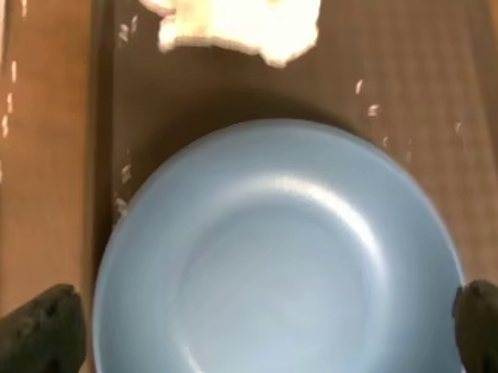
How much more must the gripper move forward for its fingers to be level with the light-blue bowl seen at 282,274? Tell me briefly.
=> 168 mm along the approach axis.
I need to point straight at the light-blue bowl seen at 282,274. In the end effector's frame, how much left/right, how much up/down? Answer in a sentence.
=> The gripper should go 10 mm to the right and 142 mm down.
